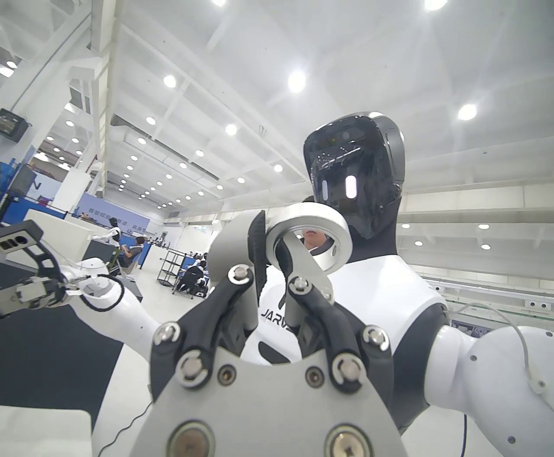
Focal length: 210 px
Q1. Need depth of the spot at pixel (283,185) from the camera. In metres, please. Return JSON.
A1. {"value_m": 6.305}

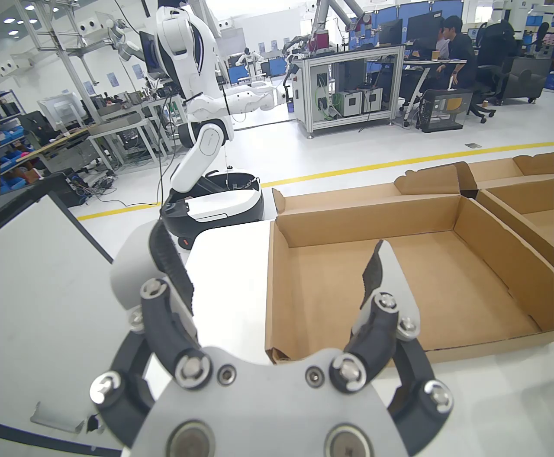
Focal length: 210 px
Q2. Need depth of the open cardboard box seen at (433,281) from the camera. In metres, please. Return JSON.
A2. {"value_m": 0.282}

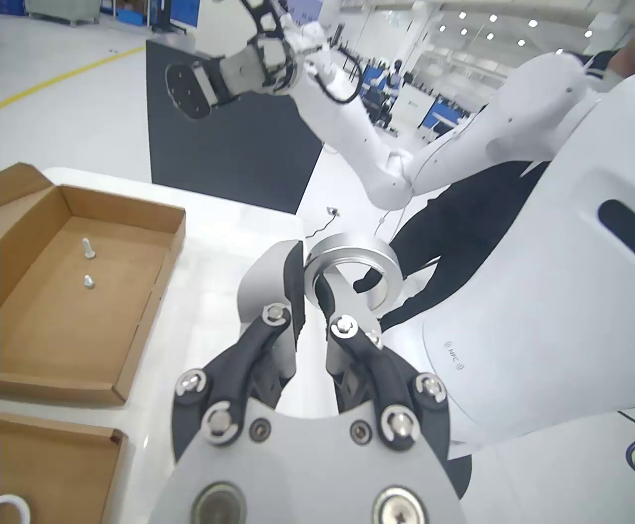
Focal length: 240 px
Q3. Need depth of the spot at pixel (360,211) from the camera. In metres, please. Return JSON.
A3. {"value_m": 2.540}

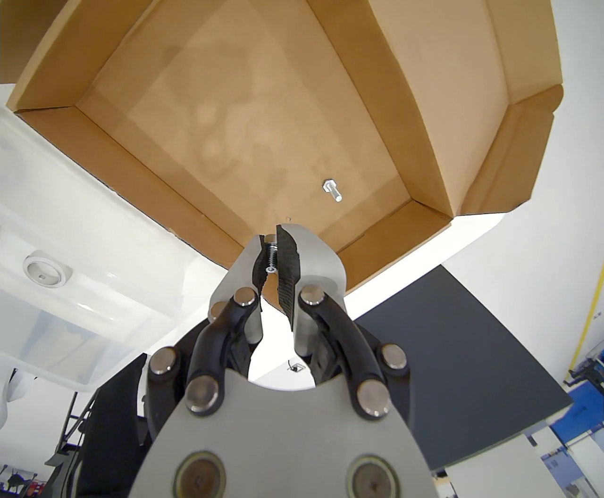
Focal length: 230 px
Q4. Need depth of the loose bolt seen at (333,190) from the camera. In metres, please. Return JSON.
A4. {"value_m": 0.258}

